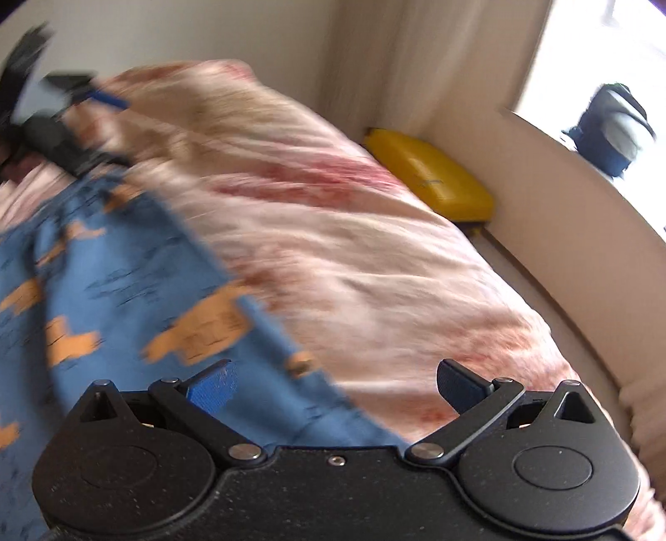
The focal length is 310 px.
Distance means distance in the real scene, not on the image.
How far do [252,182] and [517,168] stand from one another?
1294 millimetres

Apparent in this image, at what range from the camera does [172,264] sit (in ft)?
0.767

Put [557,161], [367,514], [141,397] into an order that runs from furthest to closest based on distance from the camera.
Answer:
1. [557,161]
2. [141,397]
3. [367,514]

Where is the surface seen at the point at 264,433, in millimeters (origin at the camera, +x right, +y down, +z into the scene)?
(-43, 88, 165)

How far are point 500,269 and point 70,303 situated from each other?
150.8 cm

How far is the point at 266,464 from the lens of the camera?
5.2 cm

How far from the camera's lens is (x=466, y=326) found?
0.231 meters

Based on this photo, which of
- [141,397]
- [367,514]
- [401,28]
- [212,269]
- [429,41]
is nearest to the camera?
[367,514]

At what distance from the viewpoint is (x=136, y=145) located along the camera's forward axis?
36.6 cm

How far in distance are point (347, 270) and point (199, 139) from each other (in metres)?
0.288

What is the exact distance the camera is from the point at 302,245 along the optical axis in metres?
0.264

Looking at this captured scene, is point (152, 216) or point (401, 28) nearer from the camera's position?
point (152, 216)

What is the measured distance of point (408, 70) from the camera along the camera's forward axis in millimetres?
1292

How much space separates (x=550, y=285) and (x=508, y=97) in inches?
34.38

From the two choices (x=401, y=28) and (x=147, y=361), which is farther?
(x=401, y=28)

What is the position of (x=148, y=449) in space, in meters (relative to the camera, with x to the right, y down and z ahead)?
(-0.039, 0.034, 0.049)

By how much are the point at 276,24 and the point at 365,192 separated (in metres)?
1.965

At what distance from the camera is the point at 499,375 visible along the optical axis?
0.675 ft

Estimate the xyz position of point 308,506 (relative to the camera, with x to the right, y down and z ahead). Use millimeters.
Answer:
(-5, 37, 42)

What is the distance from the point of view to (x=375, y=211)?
0.307 m

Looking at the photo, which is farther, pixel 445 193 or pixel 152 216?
pixel 445 193

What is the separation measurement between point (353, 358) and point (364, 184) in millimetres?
193

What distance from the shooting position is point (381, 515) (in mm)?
40
